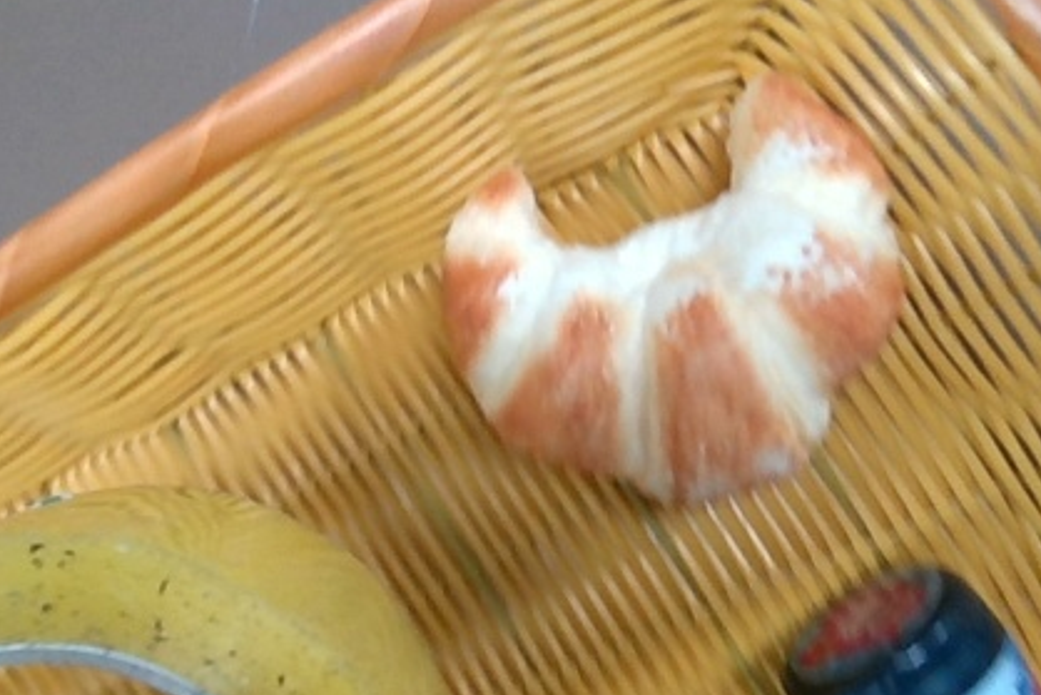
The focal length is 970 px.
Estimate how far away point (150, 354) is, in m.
0.23
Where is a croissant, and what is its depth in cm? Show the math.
Pixel: (671, 359)
Edges: (469, 388), (892, 231)
Span in pixels = √((892 - 469)² + (388 - 231)²) = 451 px
Physical span ≈ 9.4 cm
Depth = focal length × physical span / span in pixels = 970 × 9.4 / 451 = 20.2 cm
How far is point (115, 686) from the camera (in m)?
0.27
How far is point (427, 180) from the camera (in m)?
0.21
